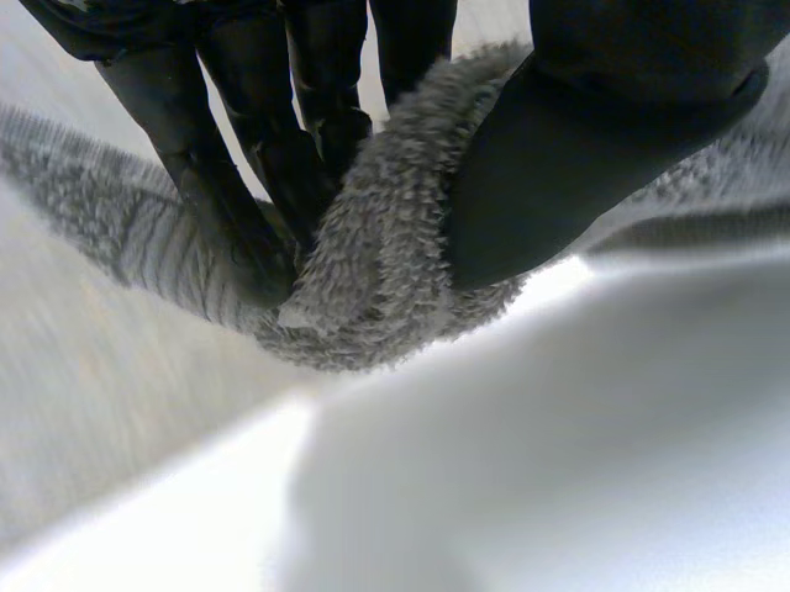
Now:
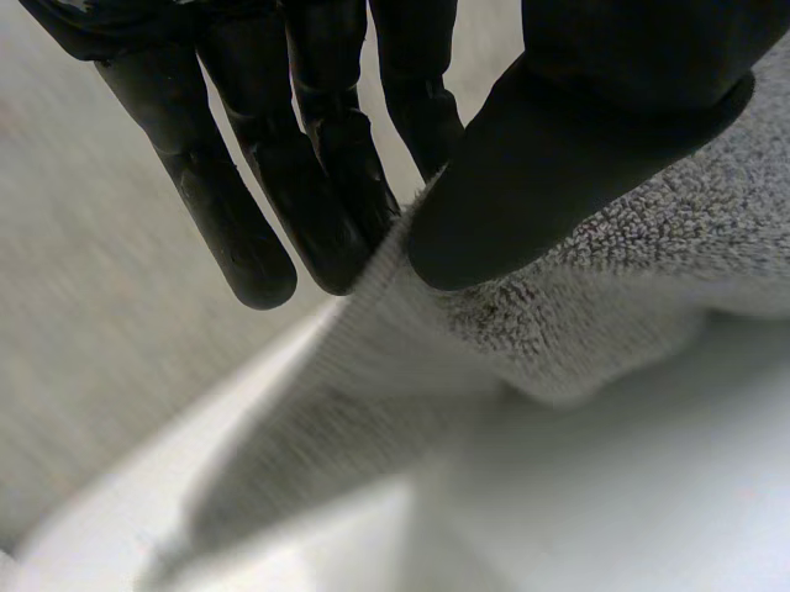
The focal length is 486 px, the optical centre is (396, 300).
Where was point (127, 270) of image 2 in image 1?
[114, 304]
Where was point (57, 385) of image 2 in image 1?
[9, 421]
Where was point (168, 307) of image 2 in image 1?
[151, 352]
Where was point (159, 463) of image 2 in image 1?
[97, 534]
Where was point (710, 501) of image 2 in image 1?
out of view
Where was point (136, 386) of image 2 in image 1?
[98, 436]
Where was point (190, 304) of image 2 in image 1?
[177, 351]
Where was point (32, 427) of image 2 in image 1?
out of view
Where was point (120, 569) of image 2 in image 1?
out of view
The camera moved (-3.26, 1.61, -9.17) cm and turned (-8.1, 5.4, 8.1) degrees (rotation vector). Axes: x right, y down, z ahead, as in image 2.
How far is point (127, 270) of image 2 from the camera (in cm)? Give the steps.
Match in image 1: (114, 304)
Lens distortion: small
With the camera's turn undone = (114, 304) rotated by (8.1, -5.4, -8.1) degrees = (47, 279)
Parallax in x = 47 - 127 = -80 px
Pixels from centre = 47 - 396 = -349 px
Depth = (focal length × move right - pixels from centre × move ahead) / parallax = (486 × (-3.26) - (-349) × (-9.17)) / (-80) = (-1584.36 - 3200.33) / (-80) = -4784.69 / (-80) = 59.8 cm
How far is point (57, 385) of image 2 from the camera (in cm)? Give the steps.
Match in image 1: (9, 421)
Lens distortion: small
With the camera's turn undone = (9, 421) rotated by (8.1, -5.4, -8.1) degrees = (-39, 416)
Parallax in x = -39 - 57 = -96 px
Pixels from centre = -39 - 396 = -435 px
Depth = (focal length × move right - pixels from centre × move ahead) / parallax = (486 × (-3.26) - (-435) × (-9.17)) / (-96) = (-1584.36 - 3988.95) / (-96) = -5573.31 / (-96) = 58.1 cm
